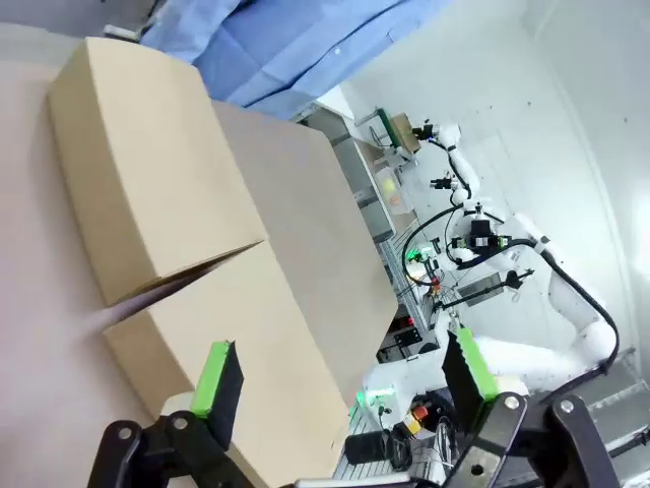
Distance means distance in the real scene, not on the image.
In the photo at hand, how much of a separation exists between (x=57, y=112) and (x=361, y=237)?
854 millimetres

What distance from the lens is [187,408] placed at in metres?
0.100

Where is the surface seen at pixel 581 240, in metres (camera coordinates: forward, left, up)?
(2.594, -2.172, 0.076)

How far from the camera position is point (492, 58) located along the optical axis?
2.649 meters

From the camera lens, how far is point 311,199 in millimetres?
819

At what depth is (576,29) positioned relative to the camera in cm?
185.7

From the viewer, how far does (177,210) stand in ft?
0.992

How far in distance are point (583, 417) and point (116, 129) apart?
34.3cm

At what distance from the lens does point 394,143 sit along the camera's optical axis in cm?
216.2

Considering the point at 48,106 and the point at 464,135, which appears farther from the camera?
the point at 464,135

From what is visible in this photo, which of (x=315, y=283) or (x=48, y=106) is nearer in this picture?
(x=48, y=106)

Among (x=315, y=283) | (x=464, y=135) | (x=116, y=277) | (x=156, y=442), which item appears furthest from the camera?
(x=464, y=135)

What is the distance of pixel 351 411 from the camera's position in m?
0.900

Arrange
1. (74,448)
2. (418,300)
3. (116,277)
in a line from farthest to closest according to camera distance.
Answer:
(418,300)
(116,277)
(74,448)

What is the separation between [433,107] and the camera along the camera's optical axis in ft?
9.714

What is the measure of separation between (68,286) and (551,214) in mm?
3237

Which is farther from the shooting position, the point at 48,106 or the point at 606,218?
the point at 606,218

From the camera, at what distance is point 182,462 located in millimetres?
78

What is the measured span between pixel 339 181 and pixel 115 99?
32.30 inches

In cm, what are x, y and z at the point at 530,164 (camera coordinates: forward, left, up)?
(270.2, -172.4, 71.3)

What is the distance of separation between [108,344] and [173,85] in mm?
274

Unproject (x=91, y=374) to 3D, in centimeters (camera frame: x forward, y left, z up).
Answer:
(25.2, 19.4, -10.4)

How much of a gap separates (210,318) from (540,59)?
336.1 centimetres
